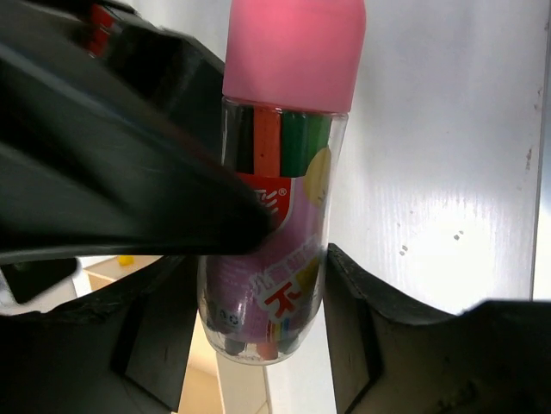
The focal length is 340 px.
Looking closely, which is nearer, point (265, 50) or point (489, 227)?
point (265, 50)

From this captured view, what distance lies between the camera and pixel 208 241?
0.259ft

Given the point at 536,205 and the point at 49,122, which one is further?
the point at 536,205

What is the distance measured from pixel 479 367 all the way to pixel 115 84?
7.9 centimetres

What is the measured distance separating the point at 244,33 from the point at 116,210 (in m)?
0.06

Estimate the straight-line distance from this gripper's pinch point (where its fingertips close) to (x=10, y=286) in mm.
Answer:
124

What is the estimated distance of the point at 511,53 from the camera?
0.658 feet

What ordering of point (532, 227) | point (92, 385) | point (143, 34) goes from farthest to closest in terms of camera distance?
1. point (532, 227)
2. point (143, 34)
3. point (92, 385)

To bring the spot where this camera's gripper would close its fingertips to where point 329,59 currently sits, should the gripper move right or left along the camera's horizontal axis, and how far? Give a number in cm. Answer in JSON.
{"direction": "right", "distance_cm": 2.1}

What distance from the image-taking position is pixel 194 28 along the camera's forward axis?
32.4 cm

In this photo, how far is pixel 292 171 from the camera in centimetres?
9.9

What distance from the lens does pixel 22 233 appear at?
0.08 m

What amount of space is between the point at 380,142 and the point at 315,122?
0.575 feet

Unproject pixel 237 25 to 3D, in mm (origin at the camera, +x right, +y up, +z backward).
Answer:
(-10, 50, -92)

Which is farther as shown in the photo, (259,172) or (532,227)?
(532,227)

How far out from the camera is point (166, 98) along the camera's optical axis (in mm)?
148

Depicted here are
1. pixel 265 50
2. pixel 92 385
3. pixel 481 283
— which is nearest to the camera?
pixel 92 385

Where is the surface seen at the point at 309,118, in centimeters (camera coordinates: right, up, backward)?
(1.0, 2.6, -9.6)

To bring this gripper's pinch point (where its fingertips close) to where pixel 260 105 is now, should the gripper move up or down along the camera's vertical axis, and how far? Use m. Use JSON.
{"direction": "up", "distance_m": 0.046}

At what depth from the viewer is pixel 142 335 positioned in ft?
0.27

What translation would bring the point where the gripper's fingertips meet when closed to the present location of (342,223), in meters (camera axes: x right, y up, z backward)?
(0.063, 0.005, -0.143)

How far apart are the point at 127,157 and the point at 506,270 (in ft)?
0.84

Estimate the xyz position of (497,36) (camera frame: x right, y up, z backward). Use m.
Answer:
(0.134, 0.105, -0.202)

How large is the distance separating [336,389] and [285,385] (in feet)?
1.01

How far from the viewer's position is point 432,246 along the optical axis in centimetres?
25.5

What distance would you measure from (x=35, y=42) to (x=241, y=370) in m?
0.36

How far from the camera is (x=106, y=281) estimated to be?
0.44 metres
